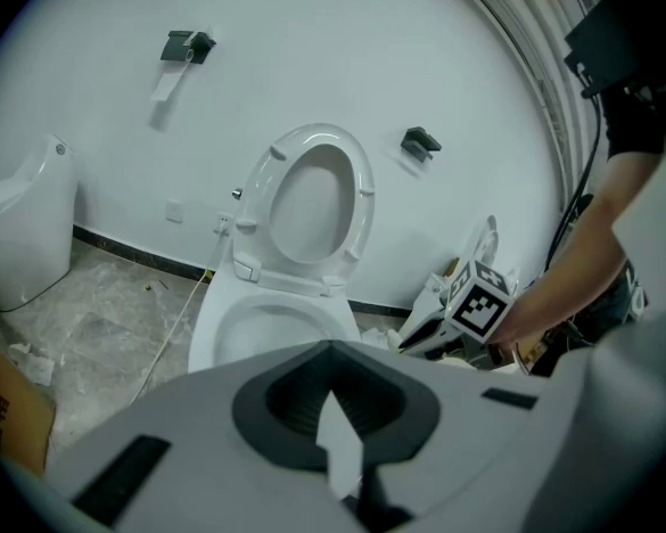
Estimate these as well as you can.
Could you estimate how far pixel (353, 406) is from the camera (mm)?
86 mm

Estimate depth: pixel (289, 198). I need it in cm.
43.5 cm

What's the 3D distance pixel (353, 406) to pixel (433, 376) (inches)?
2.0 in

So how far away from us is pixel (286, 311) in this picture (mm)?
482 mm

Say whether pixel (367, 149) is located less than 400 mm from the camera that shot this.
no

